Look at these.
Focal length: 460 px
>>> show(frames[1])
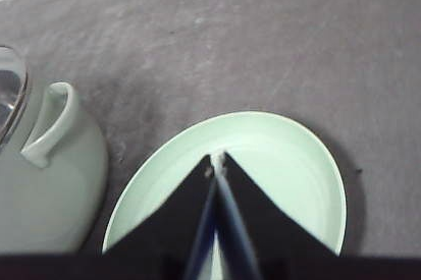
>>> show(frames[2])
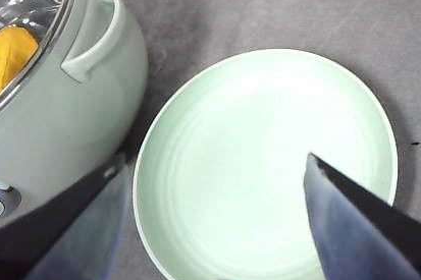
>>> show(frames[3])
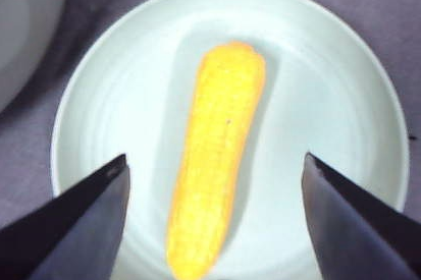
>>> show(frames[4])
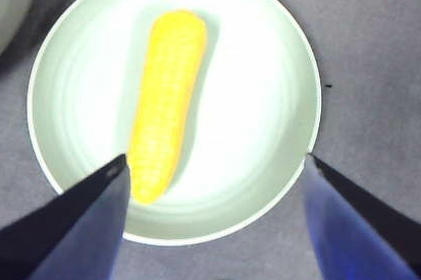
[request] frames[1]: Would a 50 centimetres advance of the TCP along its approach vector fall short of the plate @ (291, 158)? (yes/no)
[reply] No.
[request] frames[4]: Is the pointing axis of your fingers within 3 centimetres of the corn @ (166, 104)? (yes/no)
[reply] No.
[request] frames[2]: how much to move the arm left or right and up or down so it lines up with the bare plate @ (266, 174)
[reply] Needs 4 centimetres right and 12 centimetres down to point at the bare plate @ (266, 174).
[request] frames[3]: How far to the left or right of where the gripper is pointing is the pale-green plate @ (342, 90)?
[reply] Close to 8 centimetres right.
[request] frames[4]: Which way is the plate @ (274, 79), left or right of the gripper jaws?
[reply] Right, I think.
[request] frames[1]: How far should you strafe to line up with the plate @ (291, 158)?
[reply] Something like 6 centimetres right.
